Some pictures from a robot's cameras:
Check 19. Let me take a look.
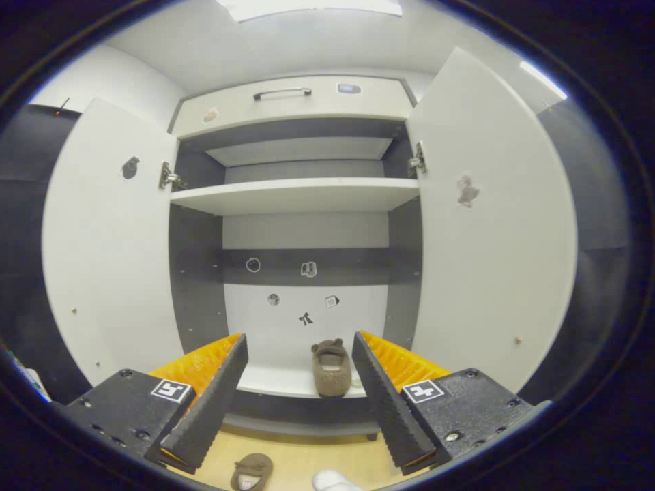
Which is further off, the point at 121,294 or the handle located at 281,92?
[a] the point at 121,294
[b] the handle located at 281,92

[b]

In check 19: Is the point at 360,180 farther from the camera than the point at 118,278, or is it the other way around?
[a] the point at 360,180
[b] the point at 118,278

[a]

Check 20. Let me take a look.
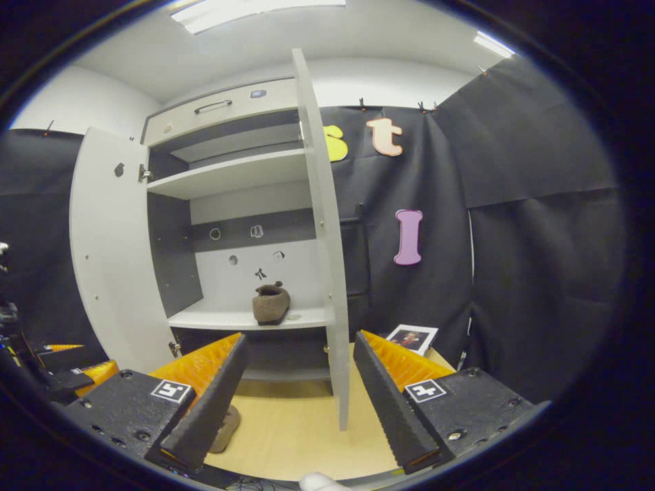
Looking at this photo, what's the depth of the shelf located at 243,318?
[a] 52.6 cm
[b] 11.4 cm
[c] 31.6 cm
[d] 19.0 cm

[a]

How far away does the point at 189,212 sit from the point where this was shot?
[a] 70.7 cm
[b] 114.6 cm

[a]

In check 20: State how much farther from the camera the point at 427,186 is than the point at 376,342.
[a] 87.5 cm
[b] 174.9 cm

[a]

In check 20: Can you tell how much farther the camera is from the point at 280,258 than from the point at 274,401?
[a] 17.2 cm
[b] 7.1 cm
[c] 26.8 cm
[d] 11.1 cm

[c]

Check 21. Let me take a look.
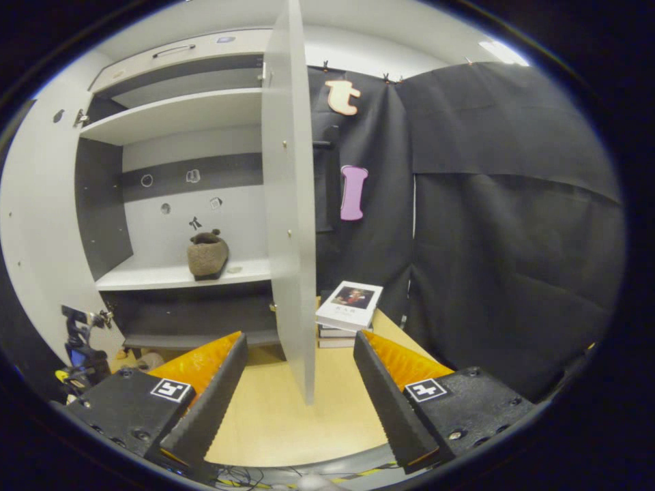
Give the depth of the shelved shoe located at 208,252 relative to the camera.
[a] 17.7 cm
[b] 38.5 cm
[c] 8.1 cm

[b]

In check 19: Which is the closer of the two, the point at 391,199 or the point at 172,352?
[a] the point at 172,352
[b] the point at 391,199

[a]

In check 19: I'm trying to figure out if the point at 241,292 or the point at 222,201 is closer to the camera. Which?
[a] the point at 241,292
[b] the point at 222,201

[b]

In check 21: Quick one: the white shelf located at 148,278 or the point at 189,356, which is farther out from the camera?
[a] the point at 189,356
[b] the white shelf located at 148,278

[b]

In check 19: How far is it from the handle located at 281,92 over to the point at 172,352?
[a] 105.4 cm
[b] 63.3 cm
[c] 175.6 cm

[b]

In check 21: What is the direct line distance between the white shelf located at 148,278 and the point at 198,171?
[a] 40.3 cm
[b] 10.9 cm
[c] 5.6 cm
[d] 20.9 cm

[a]

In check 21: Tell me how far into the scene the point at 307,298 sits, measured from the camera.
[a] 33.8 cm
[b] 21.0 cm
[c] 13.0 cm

[b]

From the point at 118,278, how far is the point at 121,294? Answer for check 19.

2.9 cm.

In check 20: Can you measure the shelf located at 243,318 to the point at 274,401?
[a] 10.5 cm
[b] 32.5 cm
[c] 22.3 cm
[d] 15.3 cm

[b]

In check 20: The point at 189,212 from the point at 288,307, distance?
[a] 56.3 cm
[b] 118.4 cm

[a]

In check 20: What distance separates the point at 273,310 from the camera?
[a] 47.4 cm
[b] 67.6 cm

[a]

